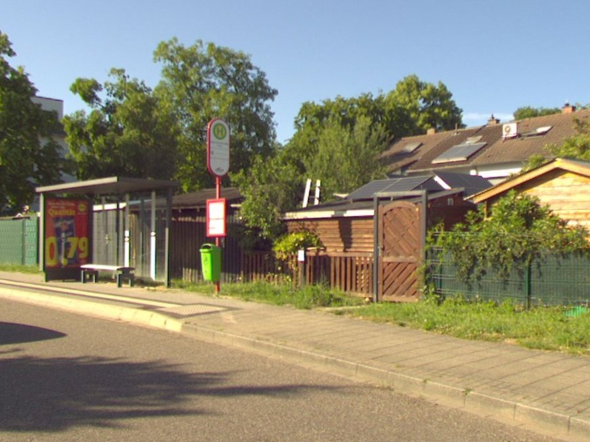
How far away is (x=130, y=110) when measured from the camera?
36.4 metres

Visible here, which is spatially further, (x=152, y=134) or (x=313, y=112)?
(x=313, y=112)

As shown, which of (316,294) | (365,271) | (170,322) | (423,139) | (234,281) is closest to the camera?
(170,322)

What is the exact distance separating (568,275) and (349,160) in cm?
2091

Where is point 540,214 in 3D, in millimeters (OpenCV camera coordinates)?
(4276, -114, 11859)

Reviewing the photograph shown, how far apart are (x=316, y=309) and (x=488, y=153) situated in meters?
28.3

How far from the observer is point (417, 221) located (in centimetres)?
1249

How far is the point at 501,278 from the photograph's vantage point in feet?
36.6

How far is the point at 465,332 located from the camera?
8.69m

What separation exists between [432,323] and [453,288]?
279 centimetres

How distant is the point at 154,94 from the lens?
138 ft

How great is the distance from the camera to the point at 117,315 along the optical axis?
11.7m

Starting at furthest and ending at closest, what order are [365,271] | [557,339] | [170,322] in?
[365,271] > [170,322] > [557,339]

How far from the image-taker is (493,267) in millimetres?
11334

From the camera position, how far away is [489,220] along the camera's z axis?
1133cm

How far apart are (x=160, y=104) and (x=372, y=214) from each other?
3340cm

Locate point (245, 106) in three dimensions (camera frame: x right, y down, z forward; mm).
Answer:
(-3002, -6840, 41585)

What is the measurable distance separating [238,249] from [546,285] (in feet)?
24.4

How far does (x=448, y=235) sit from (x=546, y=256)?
1.77 metres

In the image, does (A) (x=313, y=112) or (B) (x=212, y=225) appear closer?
(B) (x=212, y=225)

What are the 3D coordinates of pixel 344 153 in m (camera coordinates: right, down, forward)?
(2.19, -2.89, 30.09)

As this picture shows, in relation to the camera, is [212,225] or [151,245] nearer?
[212,225]

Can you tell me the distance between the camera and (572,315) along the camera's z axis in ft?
33.8
